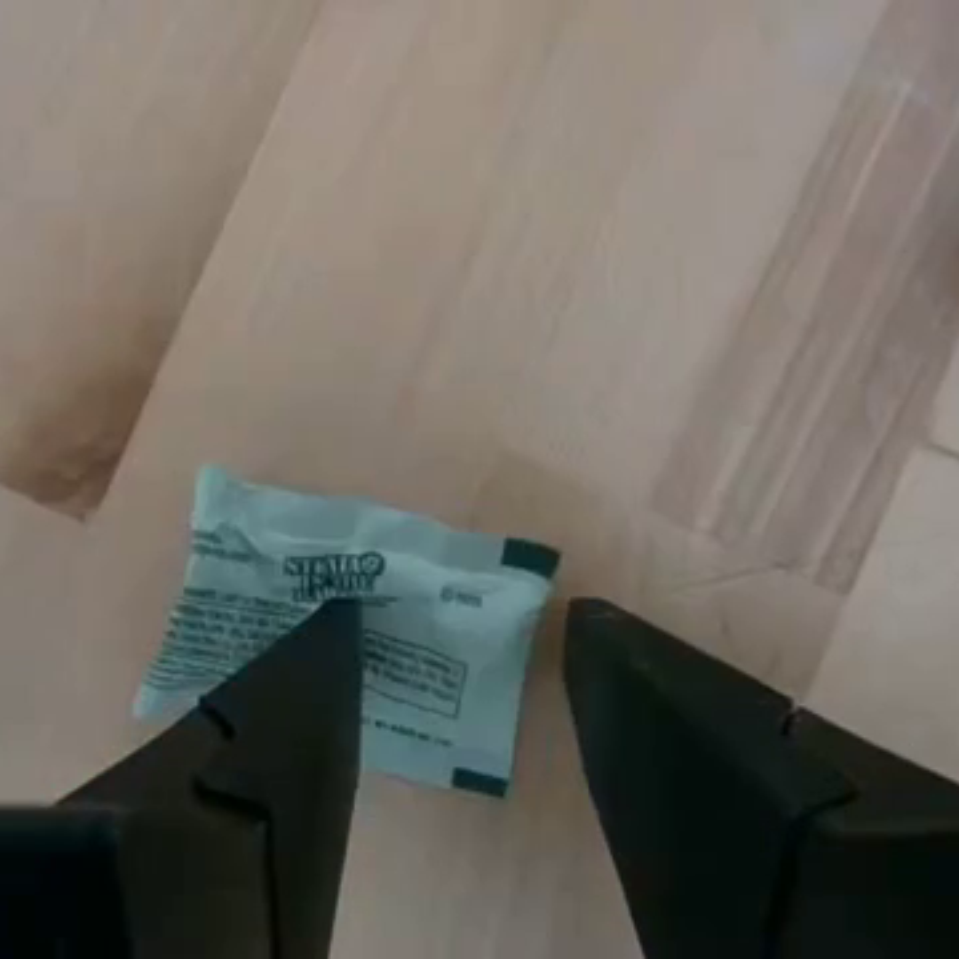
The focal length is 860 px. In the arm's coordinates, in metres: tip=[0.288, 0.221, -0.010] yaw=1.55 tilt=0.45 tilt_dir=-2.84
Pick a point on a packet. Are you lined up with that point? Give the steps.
Packet: at (406, 600)
Where the gripper would land: (462, 630)
Error right in the image ~ -0.007 m
Error up in the image ~ 0.004 m
Image right, in the arm's axes = (cos(yaw), sin(yaw)) = (cos(1.55), sin(1.55)) = (0.021, 1.000)
Image up, in the arm's axes = (-sin(yaw), cos(yaw)) = (-1.000, 0.021)
Move = error right * image right + error up * image up = -0.007 * (0.021, 1.000) + 0.004 * (-1.000, 0.021) = (-0.004, -0.007) m
Goal = tip + move = (0.288, 0.221) + (-0.004, -0.007) = (0.284, 0.214) m
Distance to move = sqrt((-0.004)**2 + (-0.007)**2) = 0.008 m
Lined up (within 0.02 m)? 0.008 < 0.02, so yes
